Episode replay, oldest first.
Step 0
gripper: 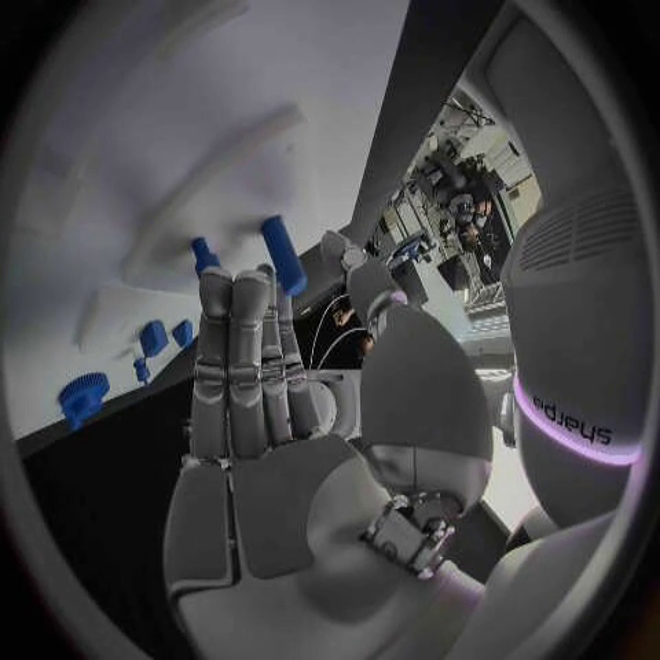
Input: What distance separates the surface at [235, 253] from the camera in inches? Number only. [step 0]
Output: 4.9
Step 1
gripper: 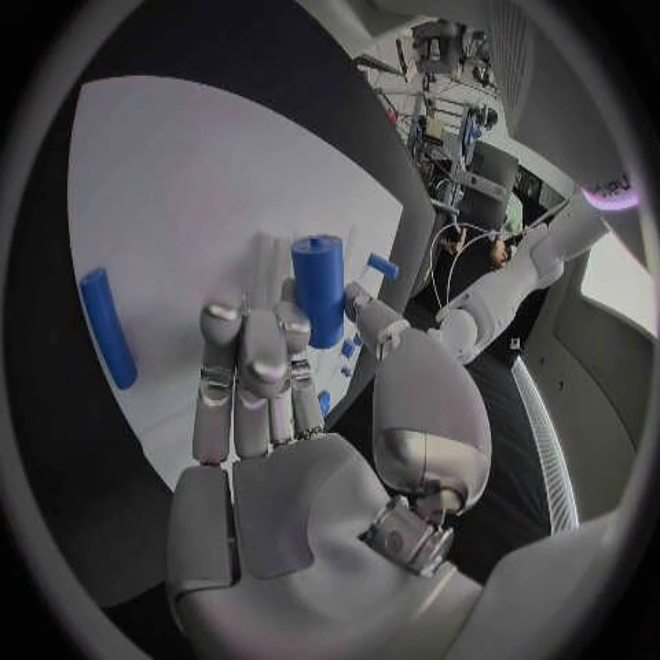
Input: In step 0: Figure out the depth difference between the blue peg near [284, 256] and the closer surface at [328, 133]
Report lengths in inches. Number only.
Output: 1.2
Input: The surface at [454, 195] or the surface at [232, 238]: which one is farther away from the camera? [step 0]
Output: surface at [454, 195]
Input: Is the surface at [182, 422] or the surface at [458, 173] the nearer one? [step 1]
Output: surface at [182, 422]
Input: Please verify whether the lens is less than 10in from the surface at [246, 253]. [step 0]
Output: yes
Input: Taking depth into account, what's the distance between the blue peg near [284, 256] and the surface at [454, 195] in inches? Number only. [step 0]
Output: 96.9
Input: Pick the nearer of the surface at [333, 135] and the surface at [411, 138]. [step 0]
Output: surface at [333, 135]
